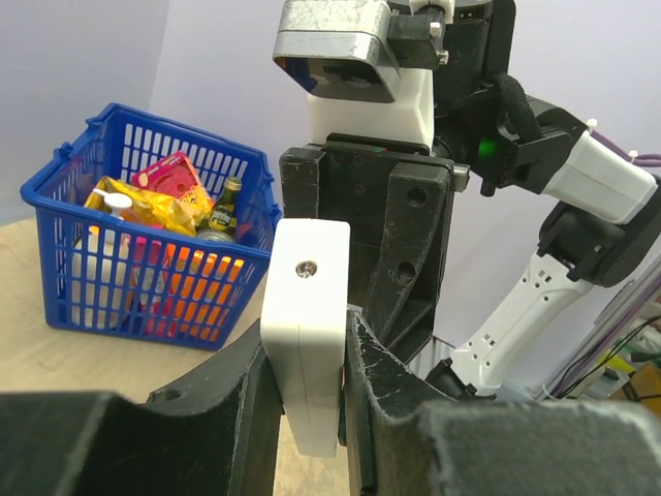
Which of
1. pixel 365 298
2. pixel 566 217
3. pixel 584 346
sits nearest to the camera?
pixel 365 298

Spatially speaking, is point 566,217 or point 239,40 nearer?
point 566,217

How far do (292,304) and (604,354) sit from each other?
88.8cm

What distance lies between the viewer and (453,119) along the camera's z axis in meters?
0.25

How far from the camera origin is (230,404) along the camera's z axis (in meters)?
0.07

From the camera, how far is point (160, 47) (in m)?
0.81

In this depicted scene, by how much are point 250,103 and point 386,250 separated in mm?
720

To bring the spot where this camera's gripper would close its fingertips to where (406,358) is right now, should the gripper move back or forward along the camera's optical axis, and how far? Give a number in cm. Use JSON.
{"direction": "forward", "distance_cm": 5.5}

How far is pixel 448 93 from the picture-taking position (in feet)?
0.73

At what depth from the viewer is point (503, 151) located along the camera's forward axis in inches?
9.86

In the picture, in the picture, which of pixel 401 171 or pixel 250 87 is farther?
pixel 250 87

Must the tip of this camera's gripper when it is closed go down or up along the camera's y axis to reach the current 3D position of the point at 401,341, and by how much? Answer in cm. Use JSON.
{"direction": "down", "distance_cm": 2.1}

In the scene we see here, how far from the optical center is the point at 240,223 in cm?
72.4

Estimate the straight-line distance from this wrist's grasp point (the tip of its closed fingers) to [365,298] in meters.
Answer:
0.05

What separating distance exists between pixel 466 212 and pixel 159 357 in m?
0.58

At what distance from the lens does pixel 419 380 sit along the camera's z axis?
8.3cm

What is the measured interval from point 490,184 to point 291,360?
0.21m

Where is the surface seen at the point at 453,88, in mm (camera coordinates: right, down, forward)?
(65, -90, 221)

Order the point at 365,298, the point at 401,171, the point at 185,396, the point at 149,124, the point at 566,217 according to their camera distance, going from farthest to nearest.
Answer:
1. the point at 149,124
2. the point at 566,217
3. the point at 365,298
4. the point at 401,171
5. the point at 185,396

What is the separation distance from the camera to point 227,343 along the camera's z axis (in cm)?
62.3

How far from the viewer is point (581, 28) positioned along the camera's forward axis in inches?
24.61

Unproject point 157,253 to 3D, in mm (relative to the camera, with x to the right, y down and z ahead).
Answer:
(-218, 3, 487)

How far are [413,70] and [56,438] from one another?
16.4cm

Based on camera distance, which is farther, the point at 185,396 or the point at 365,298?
the point at 365,298

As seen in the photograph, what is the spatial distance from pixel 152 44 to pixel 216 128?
197mm

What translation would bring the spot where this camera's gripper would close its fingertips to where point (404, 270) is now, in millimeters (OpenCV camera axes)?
(38, -16, 29)

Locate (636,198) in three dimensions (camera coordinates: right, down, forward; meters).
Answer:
(0.296, -0.052, 0.394)
